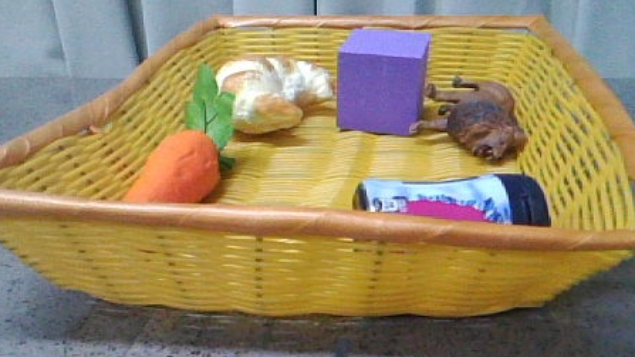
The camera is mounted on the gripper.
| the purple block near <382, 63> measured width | 6.2 centimeters. |
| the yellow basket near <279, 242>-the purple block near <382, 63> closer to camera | The yellow basket. |
